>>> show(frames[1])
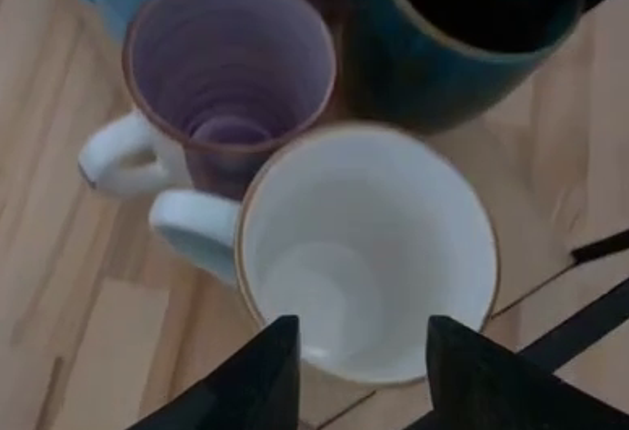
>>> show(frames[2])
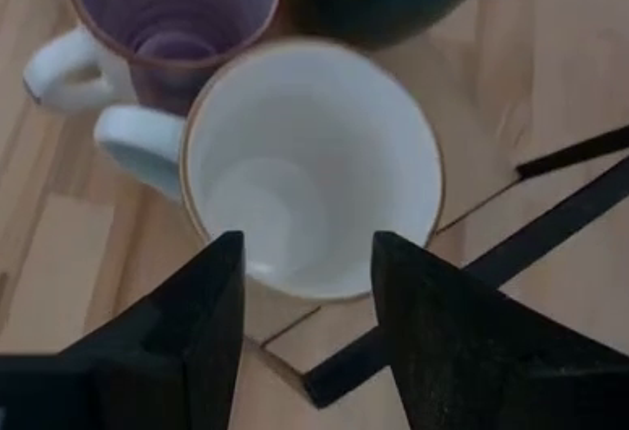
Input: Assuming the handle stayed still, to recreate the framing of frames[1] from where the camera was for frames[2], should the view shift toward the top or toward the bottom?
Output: toward the top
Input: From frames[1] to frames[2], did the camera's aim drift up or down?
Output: down
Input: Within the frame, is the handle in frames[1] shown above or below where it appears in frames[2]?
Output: below
